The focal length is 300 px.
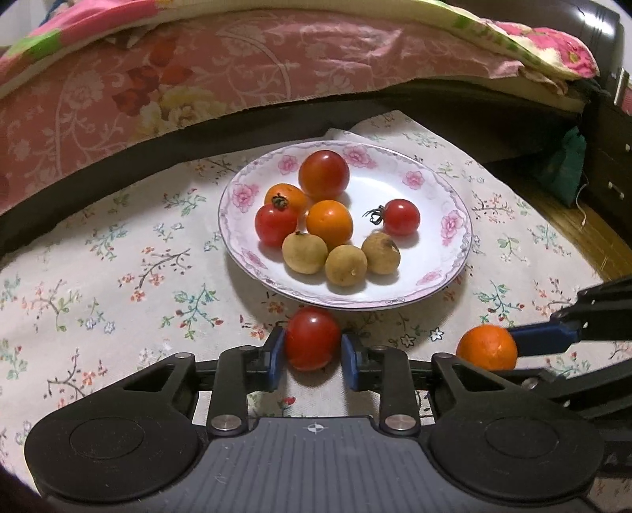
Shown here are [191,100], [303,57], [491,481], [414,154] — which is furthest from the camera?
[414,154]

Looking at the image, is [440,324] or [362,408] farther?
[440,324]

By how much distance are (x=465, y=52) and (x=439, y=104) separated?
4.32 inches

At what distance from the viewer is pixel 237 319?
0.576 feet

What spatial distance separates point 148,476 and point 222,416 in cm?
2.7

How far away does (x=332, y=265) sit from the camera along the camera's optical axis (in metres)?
0.174

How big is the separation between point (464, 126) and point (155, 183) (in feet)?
1.669

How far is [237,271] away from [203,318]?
4.1 cm

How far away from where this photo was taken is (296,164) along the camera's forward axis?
0.255 m

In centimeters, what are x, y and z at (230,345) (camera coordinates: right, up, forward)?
(-4.9, -4.5, 16.4)

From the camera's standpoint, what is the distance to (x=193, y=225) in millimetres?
227

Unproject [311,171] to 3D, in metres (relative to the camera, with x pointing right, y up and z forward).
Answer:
(-0.003, 0.074, 0.220)

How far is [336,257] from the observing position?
173mm

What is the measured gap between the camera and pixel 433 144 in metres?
0.330

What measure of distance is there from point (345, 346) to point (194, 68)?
0.892 feet

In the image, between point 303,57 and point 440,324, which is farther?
point 303,57

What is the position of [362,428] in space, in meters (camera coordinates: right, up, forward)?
(0.011, -0.037, 0.060)

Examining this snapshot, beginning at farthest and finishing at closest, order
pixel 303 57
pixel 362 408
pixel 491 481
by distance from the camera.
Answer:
pixel 303 57 → pixel 362 408 → pixel 491 481

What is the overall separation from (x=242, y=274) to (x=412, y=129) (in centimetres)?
30.6

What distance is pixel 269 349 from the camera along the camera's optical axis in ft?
0.389

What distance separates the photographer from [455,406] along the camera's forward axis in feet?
0.207

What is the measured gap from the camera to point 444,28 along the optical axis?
312mm

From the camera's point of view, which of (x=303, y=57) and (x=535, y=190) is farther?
(x=535, y=190)
